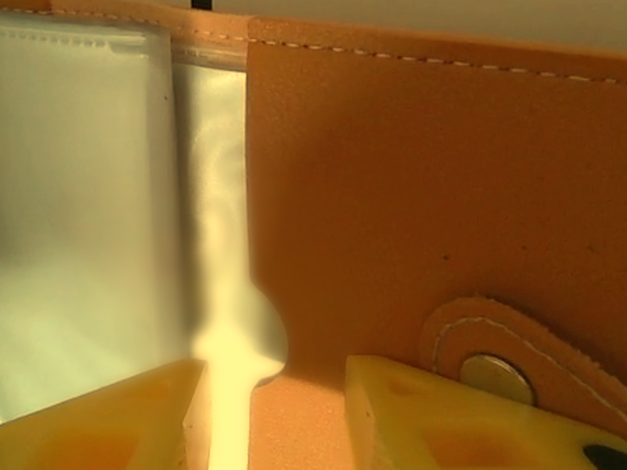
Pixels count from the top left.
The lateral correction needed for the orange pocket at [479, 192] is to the right.
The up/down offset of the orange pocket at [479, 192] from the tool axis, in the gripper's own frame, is 3.9 cm up.
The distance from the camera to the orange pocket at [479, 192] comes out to 7.0 cm.
